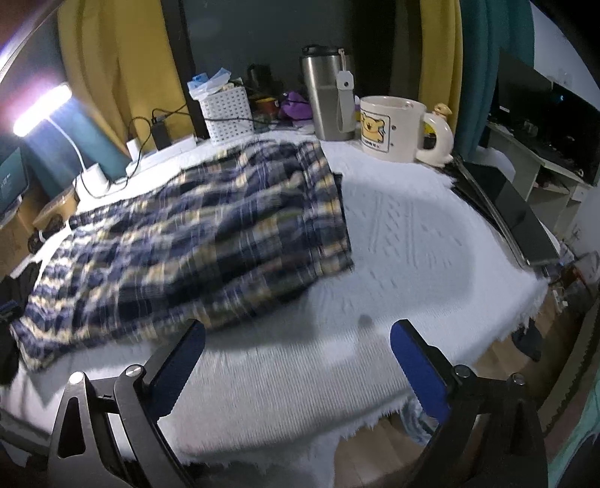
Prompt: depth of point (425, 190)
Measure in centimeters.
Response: Looks like 22.8 centimeters.

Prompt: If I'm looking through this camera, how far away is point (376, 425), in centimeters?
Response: Roughly 10.2 centimeters.

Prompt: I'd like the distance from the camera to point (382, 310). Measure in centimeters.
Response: Roughly 14.5 centimeters.

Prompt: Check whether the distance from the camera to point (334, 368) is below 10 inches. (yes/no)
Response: Yes.

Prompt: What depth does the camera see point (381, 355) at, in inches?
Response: The camera is 4.9 inches from point (381, 355).

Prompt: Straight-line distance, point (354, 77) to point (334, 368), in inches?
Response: Roughly 14.5 inches.

